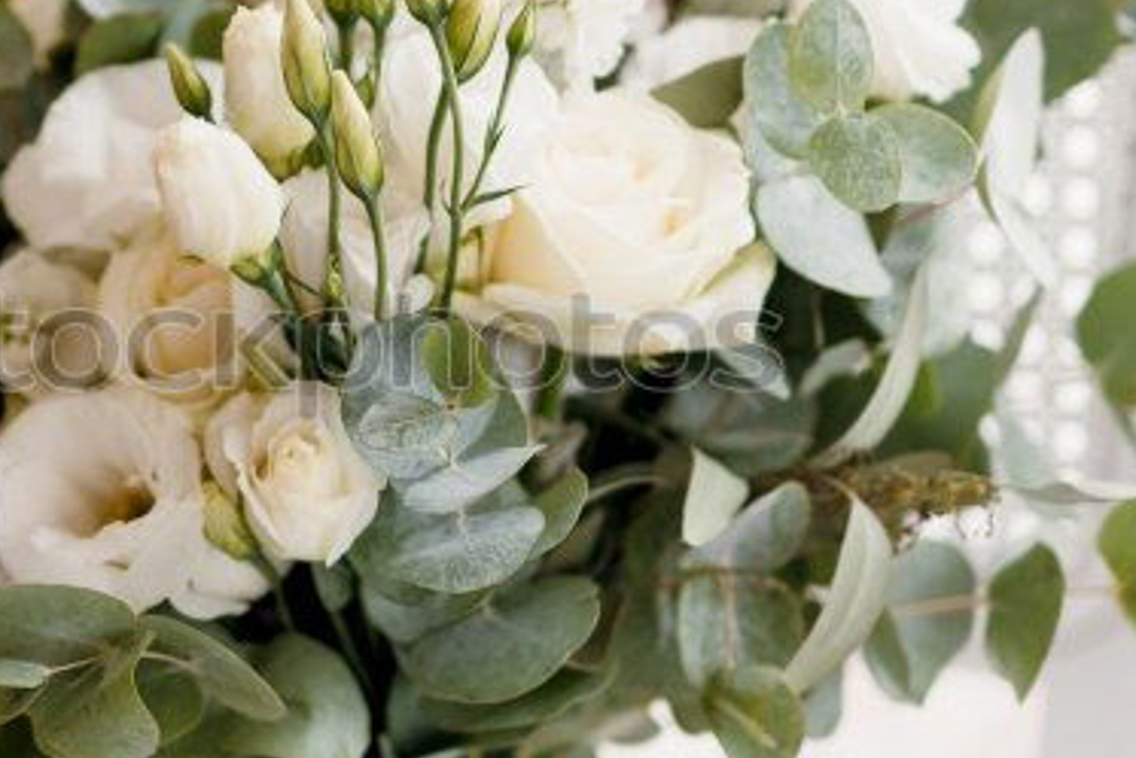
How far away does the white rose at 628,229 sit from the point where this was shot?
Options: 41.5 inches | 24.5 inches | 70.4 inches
41.5 inches
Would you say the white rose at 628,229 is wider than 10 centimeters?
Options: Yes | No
No
